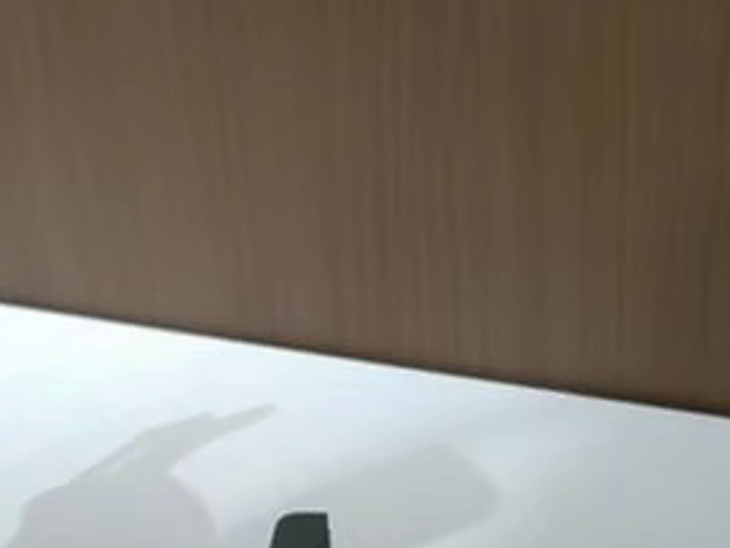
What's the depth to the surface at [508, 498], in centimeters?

39.1cm

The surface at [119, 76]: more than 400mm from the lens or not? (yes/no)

Yes

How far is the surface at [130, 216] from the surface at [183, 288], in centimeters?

4.3cm

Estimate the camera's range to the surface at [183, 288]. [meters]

0.532m

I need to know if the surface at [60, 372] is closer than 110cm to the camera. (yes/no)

Yes

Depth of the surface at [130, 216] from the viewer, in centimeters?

52.6cm

